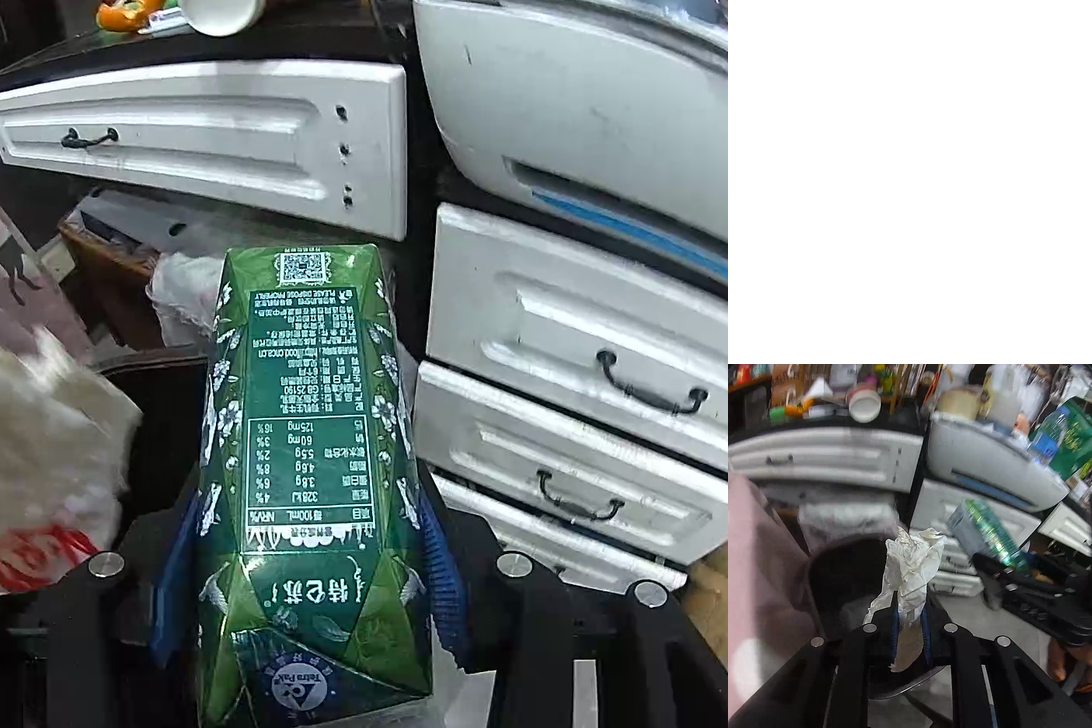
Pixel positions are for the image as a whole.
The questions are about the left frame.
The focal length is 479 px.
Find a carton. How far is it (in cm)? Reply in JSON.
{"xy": [311, 477], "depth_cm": 9.2}
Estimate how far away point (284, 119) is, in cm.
35.6
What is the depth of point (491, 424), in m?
0.471
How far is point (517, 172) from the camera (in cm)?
28.6
